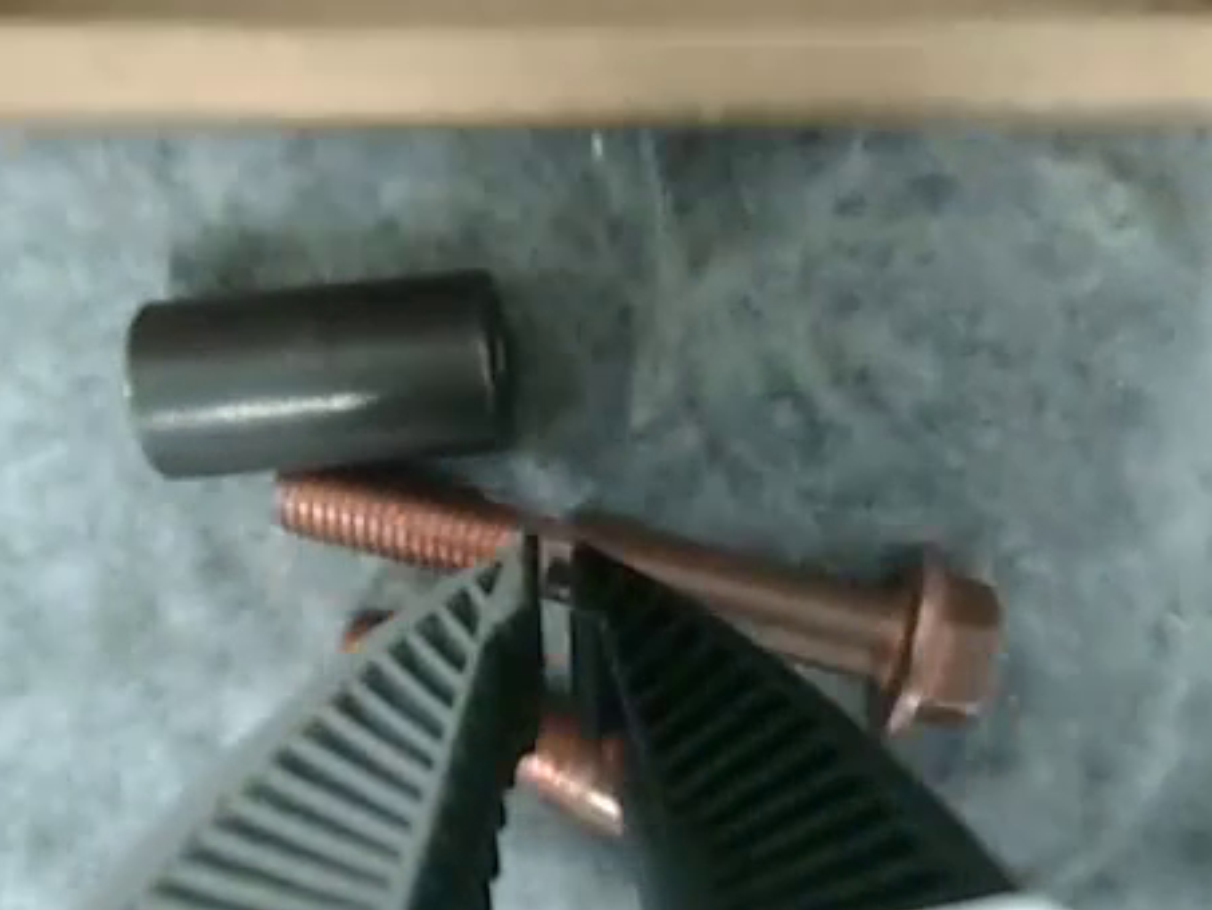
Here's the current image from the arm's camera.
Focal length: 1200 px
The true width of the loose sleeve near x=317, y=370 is 1.9cm.
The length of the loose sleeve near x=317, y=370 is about 4.0cm.
